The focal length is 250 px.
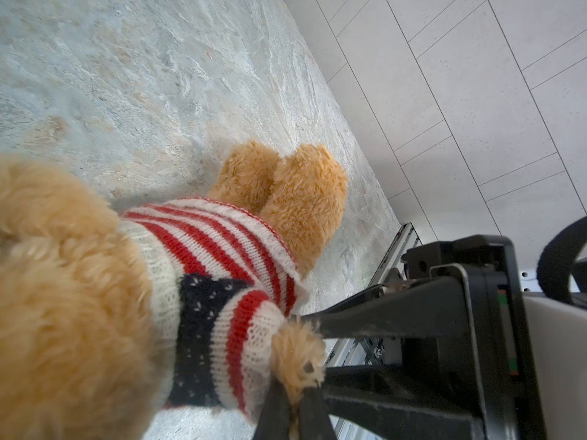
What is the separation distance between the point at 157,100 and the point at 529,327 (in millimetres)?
336

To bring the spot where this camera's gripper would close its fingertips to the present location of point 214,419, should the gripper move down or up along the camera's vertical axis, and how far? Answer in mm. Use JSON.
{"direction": "down", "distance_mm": 98}

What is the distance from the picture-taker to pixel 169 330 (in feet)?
0.304

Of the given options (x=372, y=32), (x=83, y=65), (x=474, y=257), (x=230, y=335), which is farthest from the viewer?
(x=372, y=32)

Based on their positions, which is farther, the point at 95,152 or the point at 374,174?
the point at 374,174

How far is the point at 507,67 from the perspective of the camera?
490mm

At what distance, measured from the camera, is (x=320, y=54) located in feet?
2.160

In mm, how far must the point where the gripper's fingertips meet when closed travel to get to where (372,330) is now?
36

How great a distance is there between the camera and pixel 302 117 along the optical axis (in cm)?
47.0

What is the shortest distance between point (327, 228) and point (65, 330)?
6.20 inches

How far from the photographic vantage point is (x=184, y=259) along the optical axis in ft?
0.369

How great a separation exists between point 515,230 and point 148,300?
727 millimetres

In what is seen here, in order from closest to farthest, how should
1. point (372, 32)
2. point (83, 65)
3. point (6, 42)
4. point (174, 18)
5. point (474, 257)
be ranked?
1. point (474, 257)
2. point (6, 42)
3. point (83, 65)
4. point (174, 18)
5. point (372, 32)

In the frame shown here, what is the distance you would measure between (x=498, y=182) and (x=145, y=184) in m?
0.672

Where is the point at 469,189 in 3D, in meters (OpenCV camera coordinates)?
(0.412, -0.066, 0.579)

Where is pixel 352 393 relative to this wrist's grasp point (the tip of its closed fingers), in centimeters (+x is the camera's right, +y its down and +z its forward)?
(2.4, 0.8, 0.3)

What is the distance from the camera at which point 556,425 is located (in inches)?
3.06

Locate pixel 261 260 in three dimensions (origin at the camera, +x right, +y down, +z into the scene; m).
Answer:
(-0.019, 0.023, 0.144)

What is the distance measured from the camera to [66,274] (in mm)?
72

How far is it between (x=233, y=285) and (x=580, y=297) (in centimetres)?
16.6

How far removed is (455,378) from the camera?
0.097 m

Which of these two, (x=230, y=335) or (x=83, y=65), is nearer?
(x=230, y=335)

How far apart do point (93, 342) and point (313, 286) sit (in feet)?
0.909

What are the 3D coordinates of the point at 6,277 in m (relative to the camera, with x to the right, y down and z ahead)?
(-0.073, 0.014, 0.062)

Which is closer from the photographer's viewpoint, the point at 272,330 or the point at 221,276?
the point at 272,330

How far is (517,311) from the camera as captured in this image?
0.094 m

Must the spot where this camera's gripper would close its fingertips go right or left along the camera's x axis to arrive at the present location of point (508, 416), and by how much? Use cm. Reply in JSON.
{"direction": "right", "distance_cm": 7.9}
